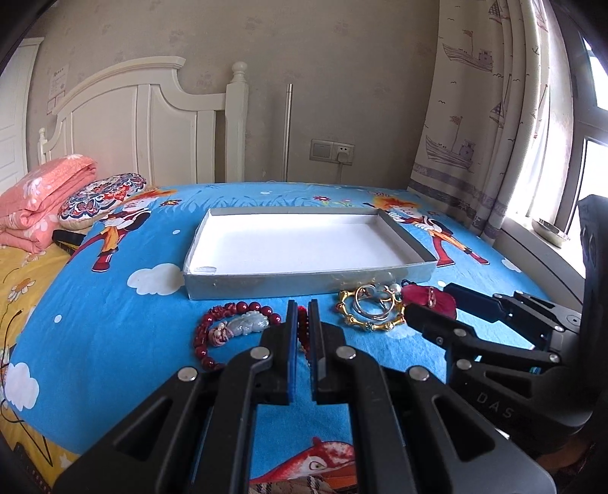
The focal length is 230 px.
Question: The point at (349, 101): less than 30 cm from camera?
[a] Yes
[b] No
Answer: [b]

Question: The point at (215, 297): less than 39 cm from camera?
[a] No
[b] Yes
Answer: [b]

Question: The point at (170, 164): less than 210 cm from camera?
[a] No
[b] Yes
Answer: [b]

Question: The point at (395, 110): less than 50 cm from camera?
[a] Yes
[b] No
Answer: [b]

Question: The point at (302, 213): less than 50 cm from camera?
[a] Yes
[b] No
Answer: [a]

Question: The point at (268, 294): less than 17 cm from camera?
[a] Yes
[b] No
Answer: [b]

